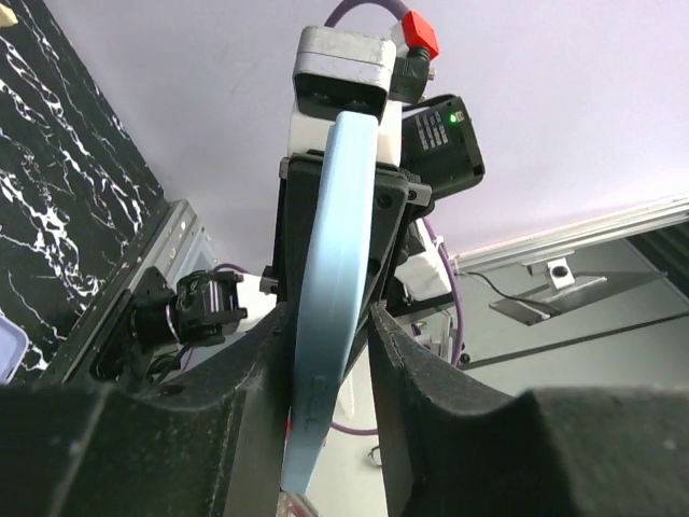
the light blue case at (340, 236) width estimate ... 0.5 in
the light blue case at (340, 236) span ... 4.6 in
